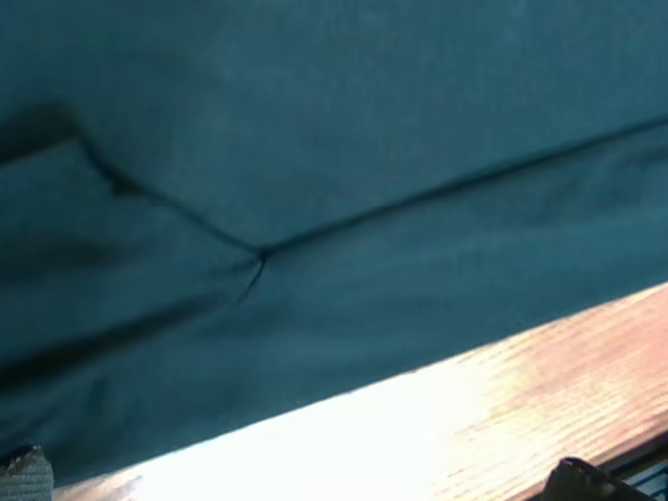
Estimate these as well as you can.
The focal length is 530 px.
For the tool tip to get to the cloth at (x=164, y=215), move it 5.7 centimetres left, 0.4 centimetres up and 14.0 centimetres forward.
